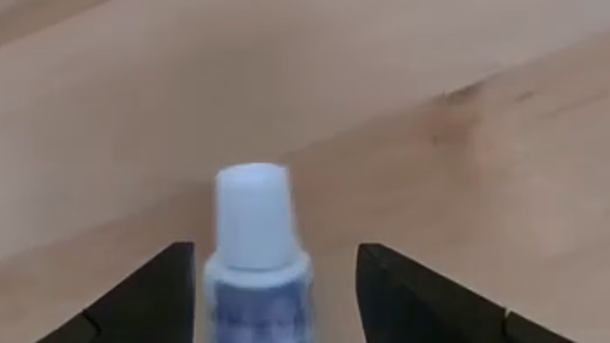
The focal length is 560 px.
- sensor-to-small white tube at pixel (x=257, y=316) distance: 129 mm
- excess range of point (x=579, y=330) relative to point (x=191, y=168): 24 mm
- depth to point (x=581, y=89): 140 mm
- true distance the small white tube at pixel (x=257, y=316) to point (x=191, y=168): 37 mm
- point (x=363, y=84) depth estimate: 132 mm
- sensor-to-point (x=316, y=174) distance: 135 mm
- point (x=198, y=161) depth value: 130 mm
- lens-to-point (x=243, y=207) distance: 128 mm
